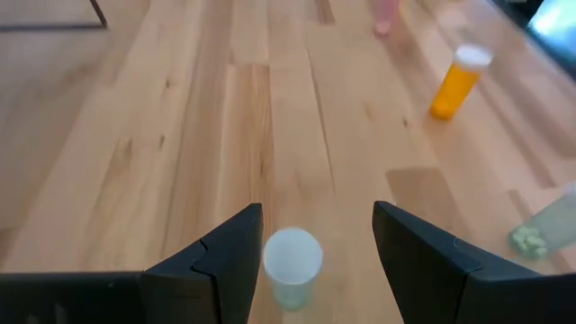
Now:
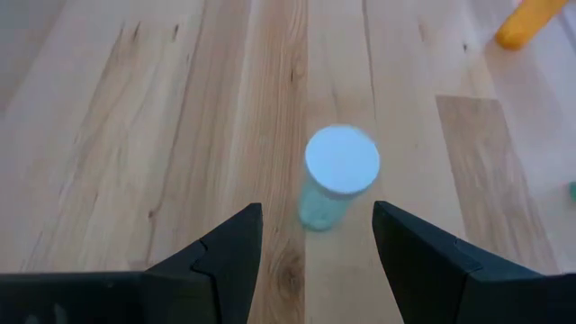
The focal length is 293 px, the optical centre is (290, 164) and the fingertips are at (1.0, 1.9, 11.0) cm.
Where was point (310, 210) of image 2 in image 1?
[282, 294]
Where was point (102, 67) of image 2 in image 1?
[101, 181]
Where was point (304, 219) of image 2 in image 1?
[279, 300]
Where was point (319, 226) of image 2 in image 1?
[291, 305]
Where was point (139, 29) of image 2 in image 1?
[131, 143]
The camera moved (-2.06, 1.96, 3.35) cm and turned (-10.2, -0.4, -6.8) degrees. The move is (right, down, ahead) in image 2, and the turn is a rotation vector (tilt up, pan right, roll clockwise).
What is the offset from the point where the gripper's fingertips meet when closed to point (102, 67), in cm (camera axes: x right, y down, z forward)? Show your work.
Match in image 1: (101, 181)
Lens distortion: small
With the camera's turn undone = (101, 181) rotated by (10.2, 0.4, 6.8) degrees = (104, 106)
Parallax in y = 106 - 67 = 39 px
Pixels from centre = 106 - 164 = -58 px
Depth = (focal length × move down - pixels from centre × move ahead) / parallax = (293 × 1.96 - (-58) × 3.35) / 39 = (574.28 - (-194.3)) / 39 = 768.58 / 39 = 19.7 cm
Right of the camera ≈ -12.9 cm
Down from the camera ≈ -6.6 cm
From the fingertips = (right, down, depth) - fingertips = (-12.9, -6.6, 19.7) - (1.0, 1.9, 11.0) = (-13.9, -8.5, 8.7) cm
If I closed now, would that point be between the fingertips? no
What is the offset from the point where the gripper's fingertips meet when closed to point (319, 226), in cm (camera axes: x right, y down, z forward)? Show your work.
Match in image 1: (291, 305)
Lens distortion: small
With the camera's turn undone = (291, 305) rotated by (10.2, 0.4, 6.8) degrees = (280, 245)
Parallax in x = 280 - 319 = -39 px
Pixels from centre = 280 - 290 = -10 px
Depth = (focal length × move right - pixels from centre × move ahead) / parallax = (293 × (-2.06) - (-10) × 3.35) / (-39) = (-603.58 - (-33.5)) / (-39) = -570.08 / (-39) = 14.6 cm
Right of the camera = (x - centre x) × depth / focal length = (319 - 290) × 14.6 / 293 = 1.4 cm
Down from the camera = (y - centre y) × depth / focal length = (226 - 164) × 14.6 / 293 = 3.1 cm
From the fingertips = (right, down, depth) - fingertips = (1.4, 3.1, 14.6) - (1.0, 1.9, 11.0) = (0.4, 1.2, 3.6) cm
If I closed now, would that point be between the fingertips? no
